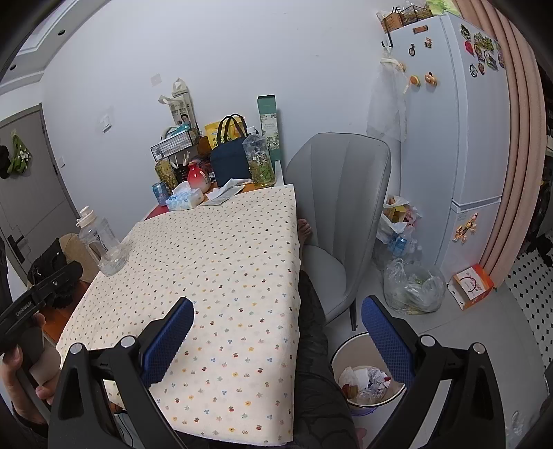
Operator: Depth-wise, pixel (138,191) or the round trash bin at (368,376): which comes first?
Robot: the round trash bin at (368,376)
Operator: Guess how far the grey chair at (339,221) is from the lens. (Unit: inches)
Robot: 29.3 inches
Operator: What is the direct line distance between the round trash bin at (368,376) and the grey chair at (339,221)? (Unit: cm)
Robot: 60.2 centimetres
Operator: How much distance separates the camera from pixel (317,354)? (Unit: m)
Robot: 0.407 metres
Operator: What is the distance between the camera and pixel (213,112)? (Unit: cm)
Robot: 97.6 centimetres
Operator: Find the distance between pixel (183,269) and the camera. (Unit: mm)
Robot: 478 millimetres
